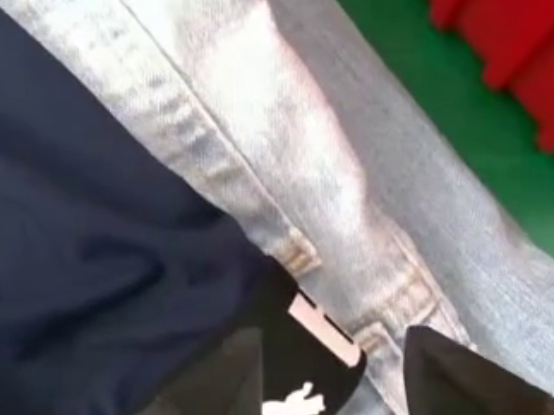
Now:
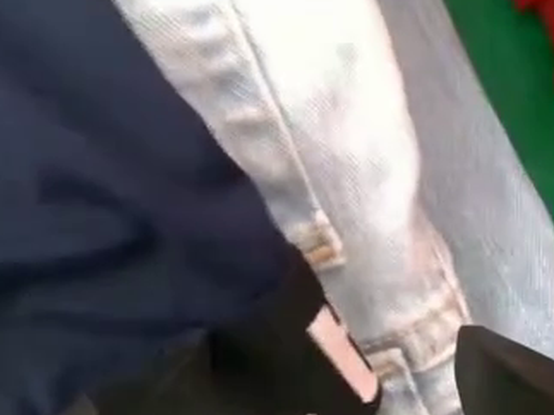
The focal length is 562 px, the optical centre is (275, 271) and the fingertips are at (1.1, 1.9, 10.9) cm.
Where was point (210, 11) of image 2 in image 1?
[178, 100]
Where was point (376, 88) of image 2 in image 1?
[315, 126]
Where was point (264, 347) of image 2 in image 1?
[265, 340]
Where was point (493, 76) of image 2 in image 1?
[429, 90]
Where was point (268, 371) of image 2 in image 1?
[271, 357]
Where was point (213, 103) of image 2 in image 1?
[192, 166]
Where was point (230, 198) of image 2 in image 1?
[217, 231]
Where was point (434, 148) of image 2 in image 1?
[384, 158]
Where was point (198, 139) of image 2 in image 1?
[185, 194]
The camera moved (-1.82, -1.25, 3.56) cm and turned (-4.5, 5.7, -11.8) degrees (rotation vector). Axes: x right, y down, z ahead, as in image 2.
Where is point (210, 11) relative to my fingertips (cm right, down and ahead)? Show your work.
Match in image 1: (178, 100)
Lens distortion: small
Corrected for the turn = (178, 100) rotated by (4.5, -5.7, 11.8) degrees = (160, 24)
Shift in x = 160 - 210 = -50 px
Pixels from centre = 160 - 275 = -115 px
Depth = (focal length * move right - pixels from centre * move ahead) / shift = (562 * (-1.82) - (-115) * 3.56) / (-50) = (-1022.84 - (-409.4)) / (-50) = -613.44 / (-50) = 12.3 cm
Right of the camera = (x - centre x) * depth / focal length = (210 - 275) * 12.3 / 562 = -1.4 cm
Down from the camera = (y - centre y) * depth / focal length = (11 - 271) * 12.3 / 562 = -5.7 cm
From the fingertips = (right, down, depth) - fingertips = (-1.4, -5.7, 12.3) - (1.1, 1.9, 10.9) = (-2.5, -7.6, 1.4) cm
Between the fingers? no
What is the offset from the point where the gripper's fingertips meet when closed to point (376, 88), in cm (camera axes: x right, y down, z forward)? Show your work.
Match in image 1: (315, 126)
Lens distortion: small
Corrected for the turn = (315, 126) rotated by (4.5, -5.7, 11.8) degrees = (294, 85)
Shift in x = 294 - 376 = -82 px
Pixels from centre = 294 - 275 = 19 px
Depth = (focal length * move right - pixels from centre * move ahead) / shift = (562 * (-1.82) - 19 * 3.56) / (-82) = (-1022.84 - 67.64) / (-82) = -1090.48 / (-82) = 13.3 cm
Right of the camera = (x - centre x) * depth / focal length = (376 - 275) * 13.3 / 562 = 2.4 cm
Down from the camera = (y - centre y) * depth / focal length = (88 - 271) * 13.3 / 562 = -4.3 cm
From the fingertips = (right, down, depth) - fingertips = (2.4, -4.3, 13.3) - (1.1, 1.9, 10.9) = (1.3, -6.2, 2.4) cm
Between the fingers? no
